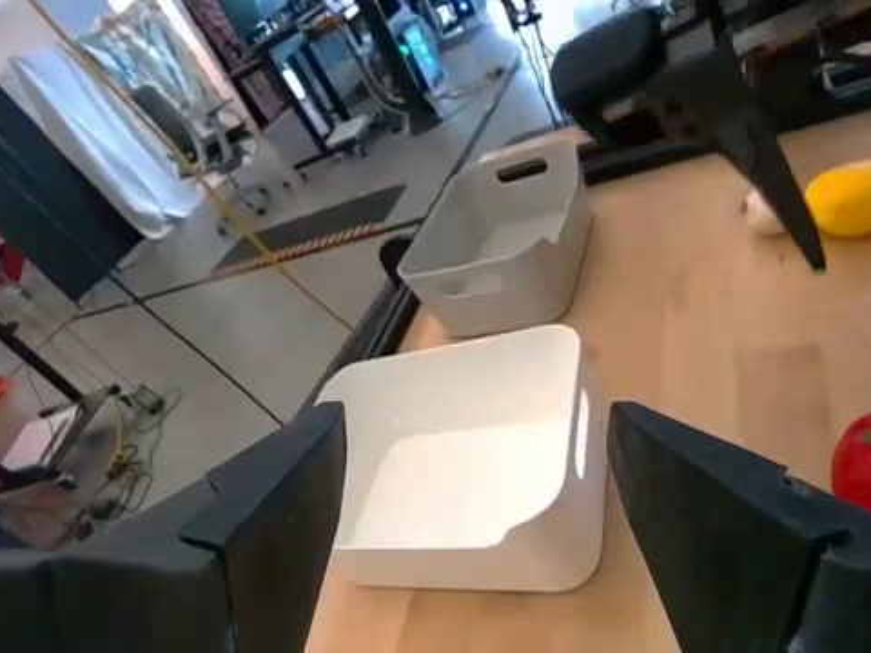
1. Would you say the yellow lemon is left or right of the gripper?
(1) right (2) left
1
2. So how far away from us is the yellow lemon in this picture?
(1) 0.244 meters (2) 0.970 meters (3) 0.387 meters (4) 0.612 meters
3
